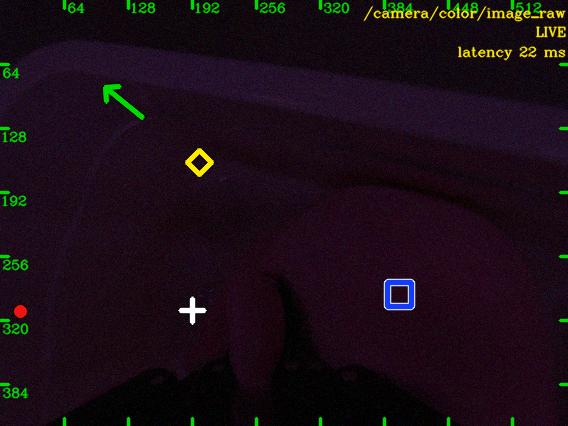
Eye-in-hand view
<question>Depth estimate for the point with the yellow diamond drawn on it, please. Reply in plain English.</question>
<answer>It's roughly 24.3 centimetres from the lens.</answer>
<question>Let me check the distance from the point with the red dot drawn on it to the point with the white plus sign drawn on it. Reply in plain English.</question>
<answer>roughly 11.3 centimetres</answer>
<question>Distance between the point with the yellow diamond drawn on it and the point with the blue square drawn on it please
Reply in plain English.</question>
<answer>Close to 17.1 centimetres.</answer>
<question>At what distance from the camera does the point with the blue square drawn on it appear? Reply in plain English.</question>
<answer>12.3 centimetres.</answer>
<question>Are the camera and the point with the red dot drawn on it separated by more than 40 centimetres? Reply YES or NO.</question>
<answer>NO</answer>
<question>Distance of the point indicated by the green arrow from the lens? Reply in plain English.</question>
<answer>Depth: 13.0 centimetres.</answer>
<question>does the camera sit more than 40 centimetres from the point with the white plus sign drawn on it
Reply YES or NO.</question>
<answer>NO</answer>
